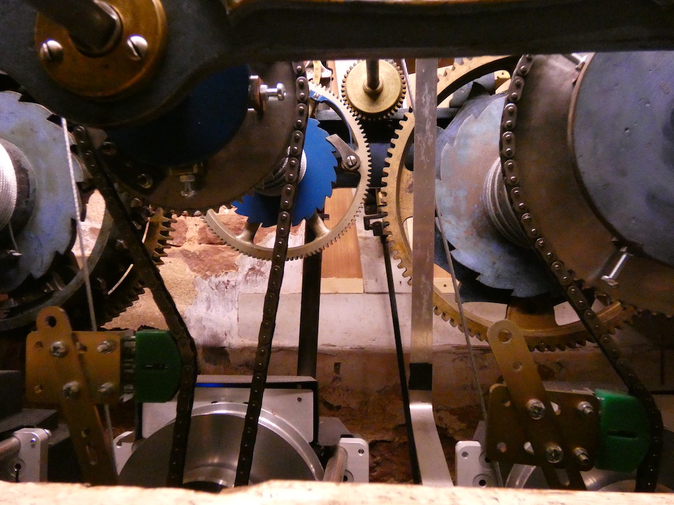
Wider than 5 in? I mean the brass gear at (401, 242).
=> Yes
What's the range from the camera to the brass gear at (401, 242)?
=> Around 23.5 in
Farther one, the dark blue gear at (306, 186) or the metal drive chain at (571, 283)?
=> The dark blue gear
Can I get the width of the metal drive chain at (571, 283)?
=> Around 0.5 in
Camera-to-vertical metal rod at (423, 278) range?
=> Around 18.5 in
